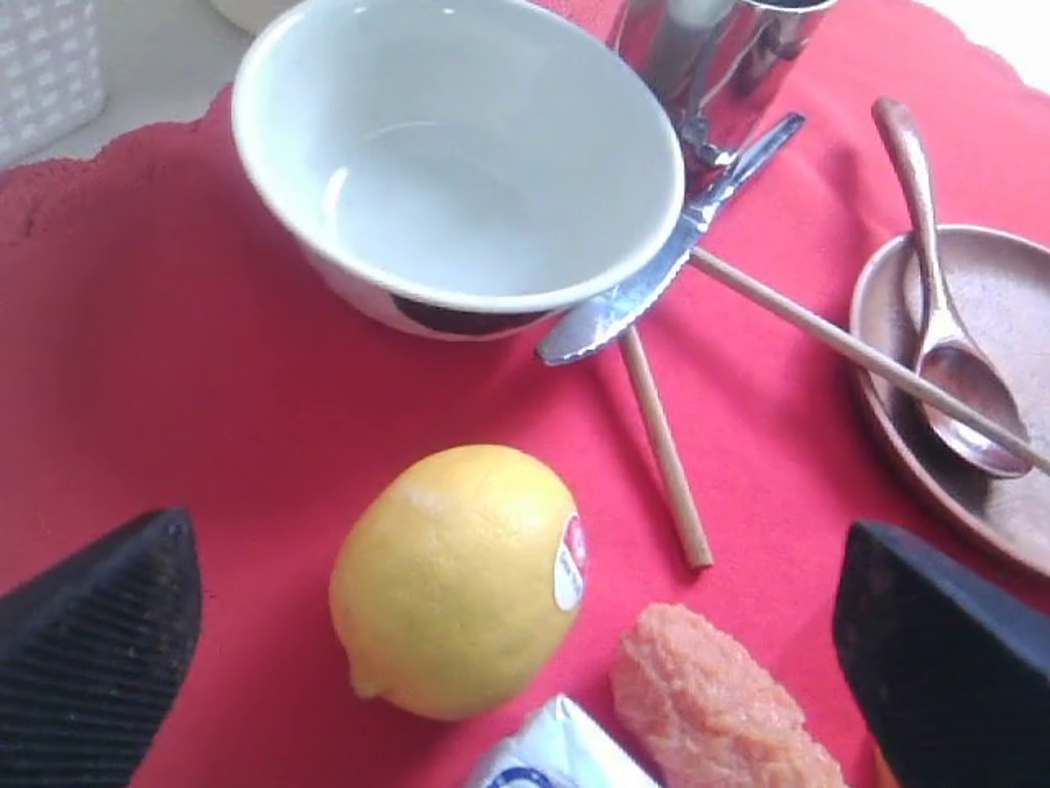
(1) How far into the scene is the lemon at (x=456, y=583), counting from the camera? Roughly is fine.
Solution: approx. 6 in
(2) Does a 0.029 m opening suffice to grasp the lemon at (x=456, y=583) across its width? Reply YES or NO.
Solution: NO
